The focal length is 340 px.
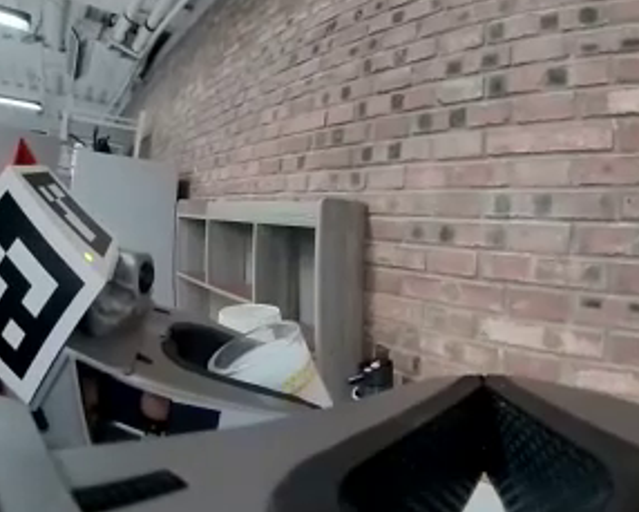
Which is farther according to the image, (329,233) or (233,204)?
(233,204)

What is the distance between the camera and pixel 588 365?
41.6 centimetres

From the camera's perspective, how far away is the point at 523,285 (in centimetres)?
50.2

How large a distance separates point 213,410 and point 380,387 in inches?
21.79

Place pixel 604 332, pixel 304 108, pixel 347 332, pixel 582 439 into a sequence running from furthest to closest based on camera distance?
pixel 304 108, pixel 347 332, pixel 604 332, pixel 582 439

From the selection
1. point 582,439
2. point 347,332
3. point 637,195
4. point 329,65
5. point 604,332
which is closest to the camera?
point 582,439

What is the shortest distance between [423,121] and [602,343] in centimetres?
55.5

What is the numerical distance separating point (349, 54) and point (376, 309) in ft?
2.195

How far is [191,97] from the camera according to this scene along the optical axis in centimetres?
190.4

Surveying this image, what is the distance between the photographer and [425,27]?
65.0 centimetres

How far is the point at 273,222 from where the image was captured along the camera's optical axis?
33.21 inches

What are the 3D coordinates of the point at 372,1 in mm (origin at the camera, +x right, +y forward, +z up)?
(82, 791, 684)

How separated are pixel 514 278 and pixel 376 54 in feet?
2.102

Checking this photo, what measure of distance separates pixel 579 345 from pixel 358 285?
1.612 feet

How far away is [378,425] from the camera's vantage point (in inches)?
3.20

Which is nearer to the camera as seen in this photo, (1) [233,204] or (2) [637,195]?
(2) [637,195]

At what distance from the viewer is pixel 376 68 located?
2.525 ft

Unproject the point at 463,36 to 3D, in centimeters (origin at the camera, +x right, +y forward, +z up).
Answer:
(25.9, 57.2, 45.6)

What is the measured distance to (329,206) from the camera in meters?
0.722

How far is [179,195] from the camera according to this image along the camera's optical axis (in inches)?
75.83

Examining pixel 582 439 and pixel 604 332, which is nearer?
pixel 582 439

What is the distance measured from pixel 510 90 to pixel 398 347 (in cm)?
58.5

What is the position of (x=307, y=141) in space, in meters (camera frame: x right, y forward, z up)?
(-0.048, 0.987, 0.321)
